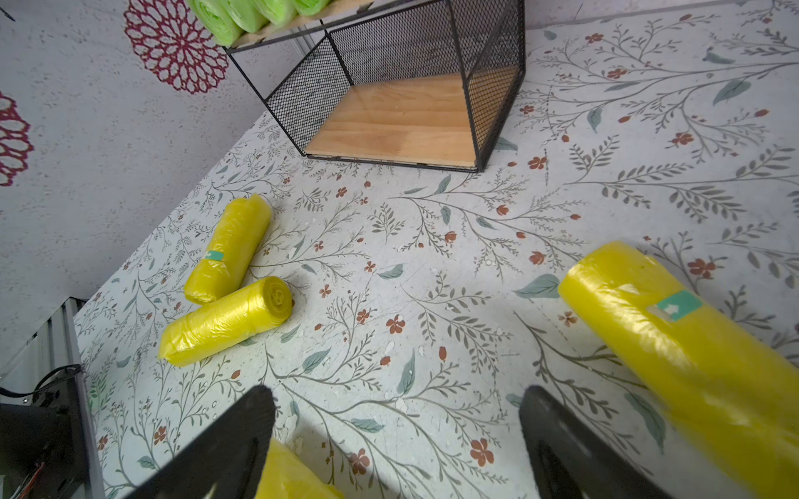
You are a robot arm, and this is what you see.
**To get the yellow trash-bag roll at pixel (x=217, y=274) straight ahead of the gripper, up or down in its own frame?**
down

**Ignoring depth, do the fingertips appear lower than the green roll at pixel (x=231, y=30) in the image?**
yes

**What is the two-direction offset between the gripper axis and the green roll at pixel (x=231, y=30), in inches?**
7.2 to the left; 5.8 up

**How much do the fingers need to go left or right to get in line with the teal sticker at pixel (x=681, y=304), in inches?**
5.7 to the right

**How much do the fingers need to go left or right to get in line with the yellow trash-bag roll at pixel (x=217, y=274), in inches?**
8.2 to the left

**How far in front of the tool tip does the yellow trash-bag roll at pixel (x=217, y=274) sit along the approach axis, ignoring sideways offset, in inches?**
8.2

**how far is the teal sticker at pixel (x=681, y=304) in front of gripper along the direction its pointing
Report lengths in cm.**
5.4

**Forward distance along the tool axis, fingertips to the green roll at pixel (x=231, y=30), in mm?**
304

